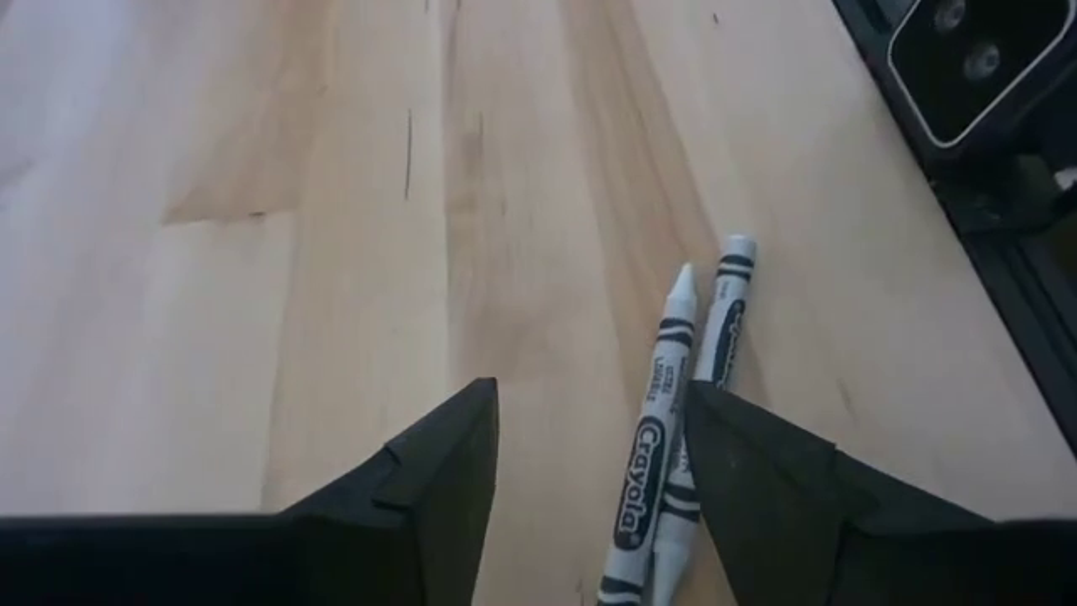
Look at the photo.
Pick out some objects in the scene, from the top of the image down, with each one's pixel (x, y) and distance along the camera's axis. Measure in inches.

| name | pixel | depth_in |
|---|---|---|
| black camera device | [983, 93] | 5.2 |
| white crayon | [680, 505] | 4.5 |
| white crayon | [625, 576] | 4.3 |

